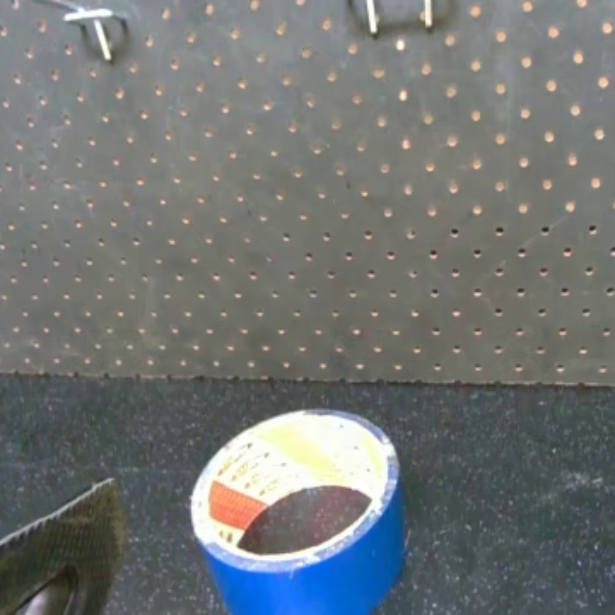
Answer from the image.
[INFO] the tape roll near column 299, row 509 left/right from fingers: Left: 4.5 cm
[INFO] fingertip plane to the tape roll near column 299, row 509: 13.0 cm
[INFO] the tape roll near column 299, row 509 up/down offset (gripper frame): Down: 15.1 cm
